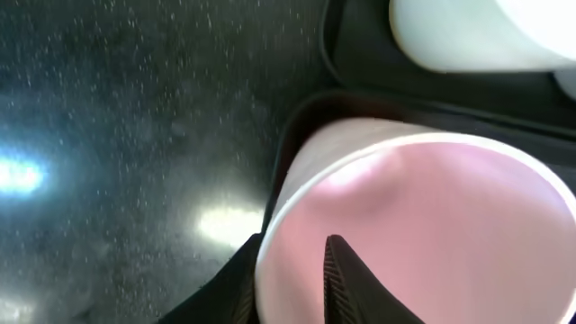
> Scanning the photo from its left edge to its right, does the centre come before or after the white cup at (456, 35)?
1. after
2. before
2. before
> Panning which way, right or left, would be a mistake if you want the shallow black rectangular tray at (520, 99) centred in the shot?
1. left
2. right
1. left
